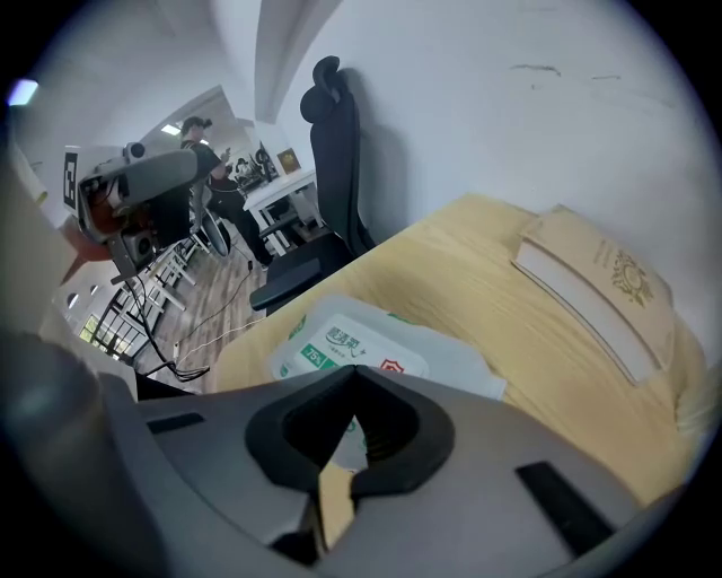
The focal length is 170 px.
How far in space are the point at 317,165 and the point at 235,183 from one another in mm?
1205

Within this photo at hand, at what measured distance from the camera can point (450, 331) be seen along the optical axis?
0.16 metres

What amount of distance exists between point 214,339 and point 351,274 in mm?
1993

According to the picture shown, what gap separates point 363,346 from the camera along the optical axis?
0.454 feet

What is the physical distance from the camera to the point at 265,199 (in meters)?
1.04

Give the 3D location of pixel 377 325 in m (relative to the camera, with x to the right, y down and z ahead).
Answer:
(0.015, 0.037, 0.151)

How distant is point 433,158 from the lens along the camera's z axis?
0.35 metres

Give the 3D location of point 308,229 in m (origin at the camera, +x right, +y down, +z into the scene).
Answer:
(-0.740, -0.782, 2.294)

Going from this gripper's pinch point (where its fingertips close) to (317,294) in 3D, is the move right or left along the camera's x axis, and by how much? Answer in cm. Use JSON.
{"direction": "left", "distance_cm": 6.1}

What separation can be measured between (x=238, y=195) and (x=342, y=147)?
1.48 metres

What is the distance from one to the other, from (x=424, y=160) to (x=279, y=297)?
0.55m

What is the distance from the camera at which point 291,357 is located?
14.9 centimetres

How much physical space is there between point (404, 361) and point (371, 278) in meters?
0.15

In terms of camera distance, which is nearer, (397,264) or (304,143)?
(397,264)

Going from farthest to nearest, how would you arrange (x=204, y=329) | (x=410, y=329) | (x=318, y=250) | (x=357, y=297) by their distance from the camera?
(x=204, y=329), (x=318, y=250), (x=357, y=297), (x=410, y=329)

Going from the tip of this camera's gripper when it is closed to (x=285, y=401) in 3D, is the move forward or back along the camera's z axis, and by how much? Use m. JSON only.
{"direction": "back", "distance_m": 0.046}

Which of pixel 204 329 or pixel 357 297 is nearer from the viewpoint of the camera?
pixel 357 297

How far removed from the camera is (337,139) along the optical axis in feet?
1.34

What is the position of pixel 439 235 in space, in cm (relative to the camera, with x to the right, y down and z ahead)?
(13.1, -8.3, 26.5)

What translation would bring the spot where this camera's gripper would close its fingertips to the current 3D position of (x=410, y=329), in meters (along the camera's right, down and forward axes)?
(0.049, -0.015, 0.035)

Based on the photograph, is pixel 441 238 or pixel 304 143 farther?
pixel 304 143

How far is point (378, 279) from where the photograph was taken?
0.24m

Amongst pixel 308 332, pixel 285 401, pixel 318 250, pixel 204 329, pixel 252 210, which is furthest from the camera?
pixel 204 329

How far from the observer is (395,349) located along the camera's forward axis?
131 mm

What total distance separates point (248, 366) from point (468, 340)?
286mm

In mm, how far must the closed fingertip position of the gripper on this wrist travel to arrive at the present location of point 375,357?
29

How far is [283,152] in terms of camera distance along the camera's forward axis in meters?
1.36
